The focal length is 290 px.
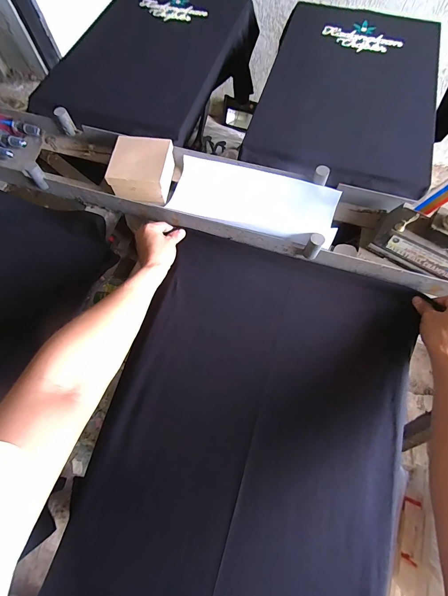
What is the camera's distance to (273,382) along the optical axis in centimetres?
45.0

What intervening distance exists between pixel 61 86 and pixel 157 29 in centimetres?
35.7

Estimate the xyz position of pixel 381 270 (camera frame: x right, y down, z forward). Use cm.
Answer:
(27.0, -4.8, 49.6)

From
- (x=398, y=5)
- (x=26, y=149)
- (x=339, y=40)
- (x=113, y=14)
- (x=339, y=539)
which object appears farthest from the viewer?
(x=398, y=5)

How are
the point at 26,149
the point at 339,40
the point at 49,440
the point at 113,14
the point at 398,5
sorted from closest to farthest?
the point at 49,440 < the point at 26,149 < the point at 339,40 < the point at 113,14 < the point at 398,5

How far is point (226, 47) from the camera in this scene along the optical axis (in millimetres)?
836

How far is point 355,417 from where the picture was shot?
16.87 inches

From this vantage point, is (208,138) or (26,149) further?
(208,138)

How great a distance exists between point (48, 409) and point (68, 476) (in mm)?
375

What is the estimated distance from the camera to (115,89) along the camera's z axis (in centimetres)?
94.0

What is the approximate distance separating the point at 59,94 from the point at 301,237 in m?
0.87

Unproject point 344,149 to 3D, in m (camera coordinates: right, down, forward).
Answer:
(0.274, -0.336, 0.654)

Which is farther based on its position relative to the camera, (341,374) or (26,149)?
(26,149)

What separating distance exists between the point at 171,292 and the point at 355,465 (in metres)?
0.39

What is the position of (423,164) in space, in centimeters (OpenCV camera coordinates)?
(43.3, -29.0, 62.5)

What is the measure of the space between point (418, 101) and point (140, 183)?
27.09 inches

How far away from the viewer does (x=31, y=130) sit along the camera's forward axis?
0.68 meters

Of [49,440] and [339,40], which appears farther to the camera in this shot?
[339,40]

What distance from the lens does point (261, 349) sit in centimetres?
47.2

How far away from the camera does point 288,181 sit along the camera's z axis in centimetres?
58.0

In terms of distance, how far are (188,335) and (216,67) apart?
0.77m

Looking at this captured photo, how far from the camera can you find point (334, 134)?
0.67 meters

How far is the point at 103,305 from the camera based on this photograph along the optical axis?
0.40m
